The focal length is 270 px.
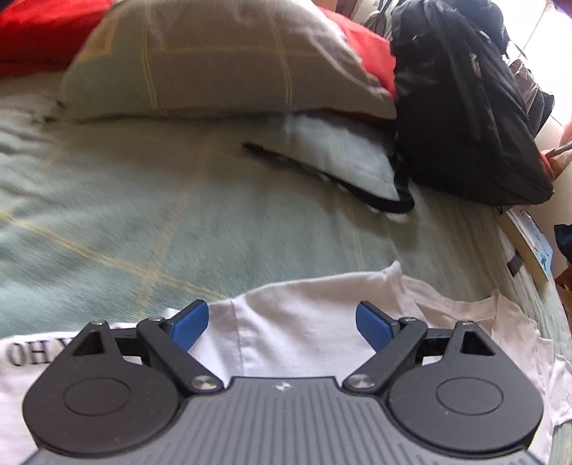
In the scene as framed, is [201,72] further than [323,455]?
Yes

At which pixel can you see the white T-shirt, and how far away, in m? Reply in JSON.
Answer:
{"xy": [297, 333], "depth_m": 0.163}

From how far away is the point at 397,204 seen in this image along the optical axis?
278 mm

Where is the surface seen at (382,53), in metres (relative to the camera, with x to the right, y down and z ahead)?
(0.222, -0.422, 0.458)

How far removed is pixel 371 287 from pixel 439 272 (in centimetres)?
11.3

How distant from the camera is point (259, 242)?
20.3cm

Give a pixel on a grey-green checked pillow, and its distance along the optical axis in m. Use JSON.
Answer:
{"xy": [222, 57], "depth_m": 0.239}

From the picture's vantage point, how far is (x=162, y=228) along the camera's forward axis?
0.601 feet

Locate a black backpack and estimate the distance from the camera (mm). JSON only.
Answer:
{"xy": [461, 107], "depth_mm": 245}

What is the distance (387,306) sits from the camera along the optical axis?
0.196m

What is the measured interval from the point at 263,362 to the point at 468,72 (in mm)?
402

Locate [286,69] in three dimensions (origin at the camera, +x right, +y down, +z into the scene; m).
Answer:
(0.004, -0.194, 0.258)

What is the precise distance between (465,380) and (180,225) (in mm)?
194

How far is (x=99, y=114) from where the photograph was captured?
23.1 cm

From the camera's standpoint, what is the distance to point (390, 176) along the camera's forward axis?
0.333 meters

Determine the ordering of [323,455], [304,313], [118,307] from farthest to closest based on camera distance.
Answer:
[304,313]
[118,307]
[323,455]

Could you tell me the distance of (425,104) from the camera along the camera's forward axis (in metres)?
0.279

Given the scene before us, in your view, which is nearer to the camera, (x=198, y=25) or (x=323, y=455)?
(x=323, y=455)

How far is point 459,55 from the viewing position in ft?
0.784

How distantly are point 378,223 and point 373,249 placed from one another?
0.132 ft
